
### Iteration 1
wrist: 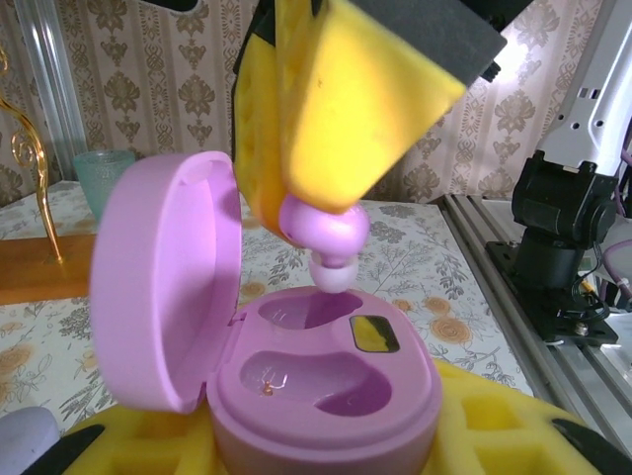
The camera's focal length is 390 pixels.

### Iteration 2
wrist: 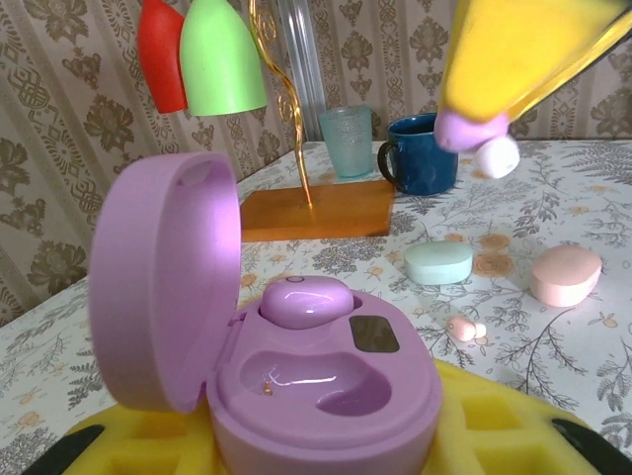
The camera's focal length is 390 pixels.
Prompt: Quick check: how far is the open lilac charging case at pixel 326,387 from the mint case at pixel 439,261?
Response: That's roughly 28.5 cm.

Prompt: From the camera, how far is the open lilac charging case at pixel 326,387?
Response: 6.5 cm.

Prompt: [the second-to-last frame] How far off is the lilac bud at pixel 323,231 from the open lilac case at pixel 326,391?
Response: roughly 3.2 cm

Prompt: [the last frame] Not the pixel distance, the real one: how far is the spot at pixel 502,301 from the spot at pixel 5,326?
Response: Around 51.1 cm, point to point.

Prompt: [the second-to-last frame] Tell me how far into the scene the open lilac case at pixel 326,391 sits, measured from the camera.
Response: That's 6.6 cm.

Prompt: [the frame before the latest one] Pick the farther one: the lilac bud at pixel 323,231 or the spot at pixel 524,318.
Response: The spot at pixel 524,318 lies farther out.

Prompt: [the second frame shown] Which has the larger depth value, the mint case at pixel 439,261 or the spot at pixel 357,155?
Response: That's the spot at pixel 357,155.

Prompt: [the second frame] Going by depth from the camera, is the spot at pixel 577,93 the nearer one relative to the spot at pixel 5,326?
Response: no

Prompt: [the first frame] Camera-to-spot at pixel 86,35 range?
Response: Depth: 66.7 cm.

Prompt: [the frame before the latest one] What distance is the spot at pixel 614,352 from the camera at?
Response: Its depth is about 35.9 cm.

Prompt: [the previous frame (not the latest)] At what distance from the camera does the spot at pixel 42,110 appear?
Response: 69.2 cm.

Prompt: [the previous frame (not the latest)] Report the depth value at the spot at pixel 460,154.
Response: It's roughly 70.0 cm from the lens.

